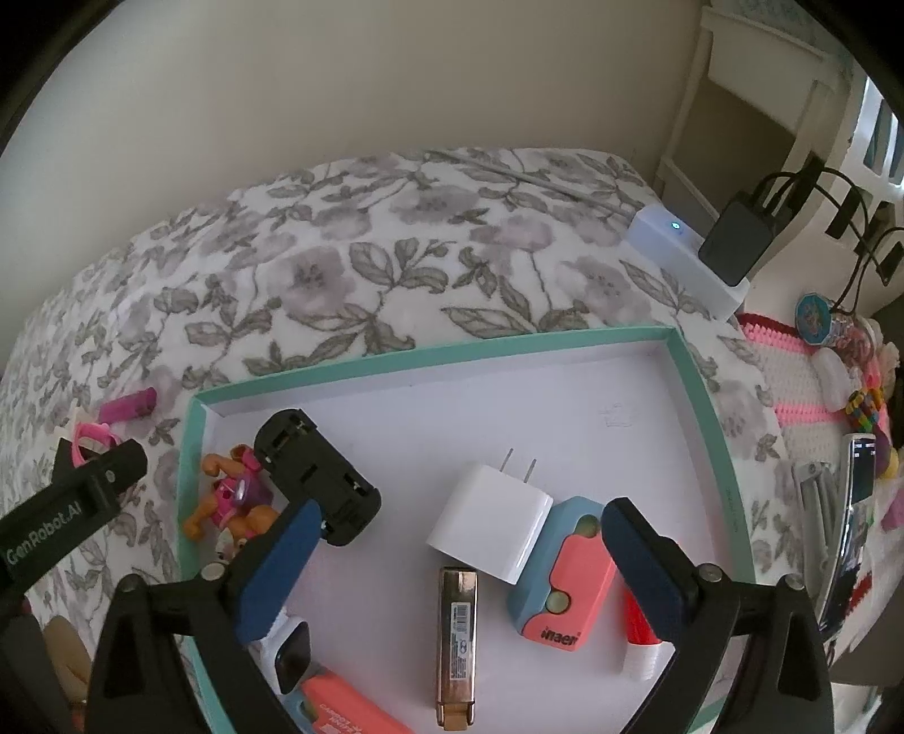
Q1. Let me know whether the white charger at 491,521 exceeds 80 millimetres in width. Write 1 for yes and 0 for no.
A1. 0

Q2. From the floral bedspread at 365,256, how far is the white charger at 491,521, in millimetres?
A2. 203 millimetres

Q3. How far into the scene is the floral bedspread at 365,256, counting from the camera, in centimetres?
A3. 23.7 centimetres

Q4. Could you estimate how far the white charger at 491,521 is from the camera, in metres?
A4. 0.138 metres

